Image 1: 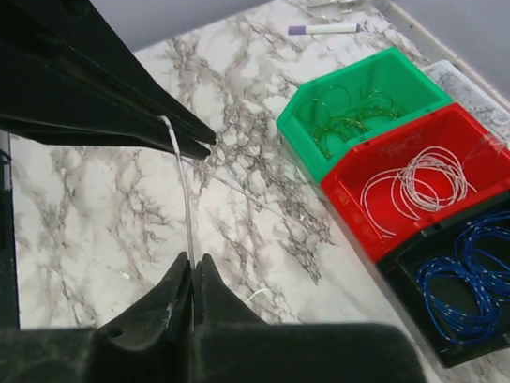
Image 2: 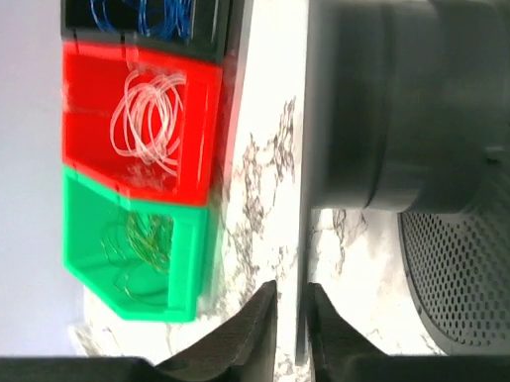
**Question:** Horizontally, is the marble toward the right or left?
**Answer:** Right

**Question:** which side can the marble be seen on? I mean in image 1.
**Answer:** Left

